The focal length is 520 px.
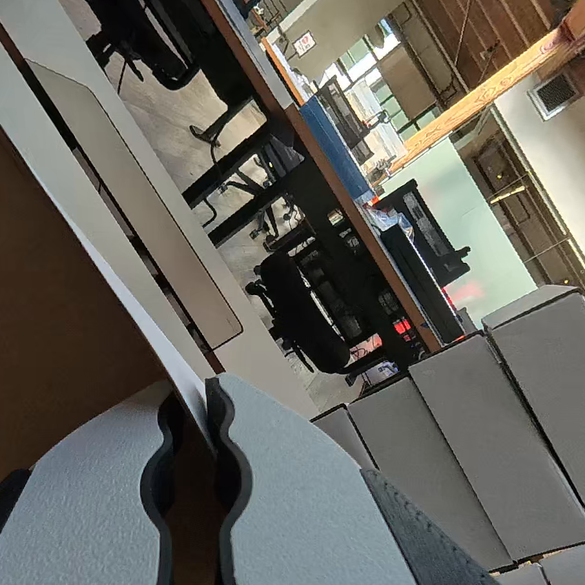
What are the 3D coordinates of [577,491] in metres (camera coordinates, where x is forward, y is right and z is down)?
(0.361, 0.182, 0.135)

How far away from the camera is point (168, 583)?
2.53 inches

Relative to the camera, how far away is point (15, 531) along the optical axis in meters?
0.068

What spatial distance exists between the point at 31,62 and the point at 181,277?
0.191 m

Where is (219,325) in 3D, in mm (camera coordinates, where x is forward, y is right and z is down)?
(441, -65, 30)

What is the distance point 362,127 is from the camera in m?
3.945

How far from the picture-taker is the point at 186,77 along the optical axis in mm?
2472

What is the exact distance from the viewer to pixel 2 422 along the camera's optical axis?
0.120 m

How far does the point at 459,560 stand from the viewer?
3.00 inches

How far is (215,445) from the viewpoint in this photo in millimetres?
112

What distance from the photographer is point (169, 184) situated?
53.9 cm

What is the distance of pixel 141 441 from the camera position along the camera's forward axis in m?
0.095

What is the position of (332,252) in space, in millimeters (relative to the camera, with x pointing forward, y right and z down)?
(1735, 102, -98)
